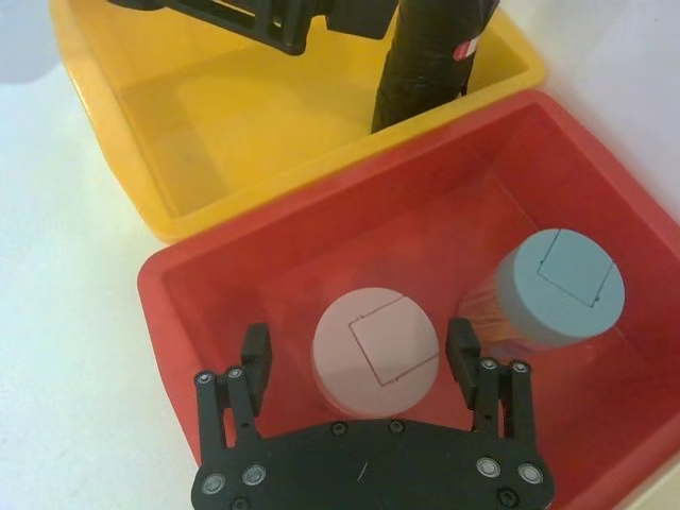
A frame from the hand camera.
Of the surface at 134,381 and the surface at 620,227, the surface at 134,381 is lower.
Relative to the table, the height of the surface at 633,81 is 75 mm.
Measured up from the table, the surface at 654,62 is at 87 mm.
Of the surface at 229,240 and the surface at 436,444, the surface at 436,444 is higher.
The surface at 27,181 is 0 mm above the table.
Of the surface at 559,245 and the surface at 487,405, the surface at 487,405 is higher.
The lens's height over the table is 243 mm.
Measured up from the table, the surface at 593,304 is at 77 mm.
